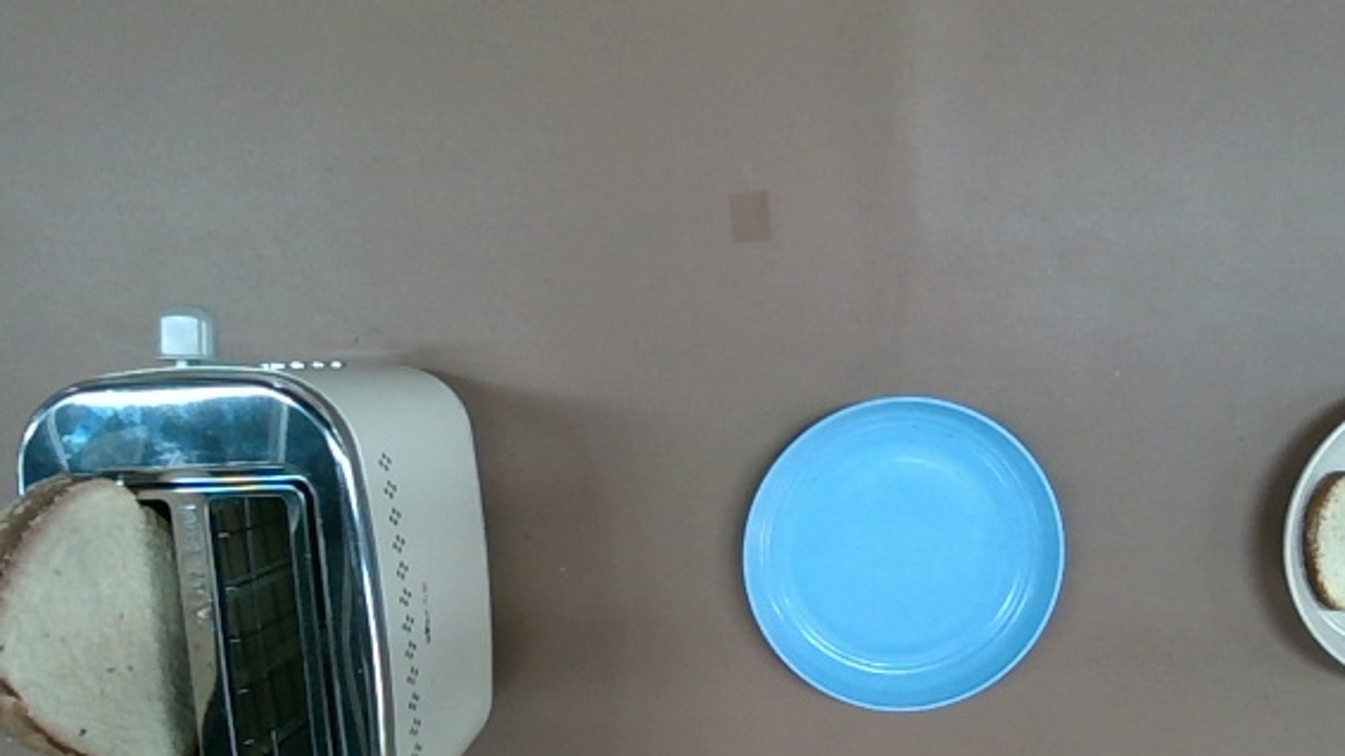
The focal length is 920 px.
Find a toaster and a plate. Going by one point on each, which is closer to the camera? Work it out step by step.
Toaster: pixel (314, 486), depth ≈ 40.1 cm
Plate: pixel (906, 545), depth ≈ 58.4 cm
Comparison: 40.1 < 58.4
Answer: toaster
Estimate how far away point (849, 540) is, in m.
0.583
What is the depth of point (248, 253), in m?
0.560
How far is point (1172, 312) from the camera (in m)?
0.570
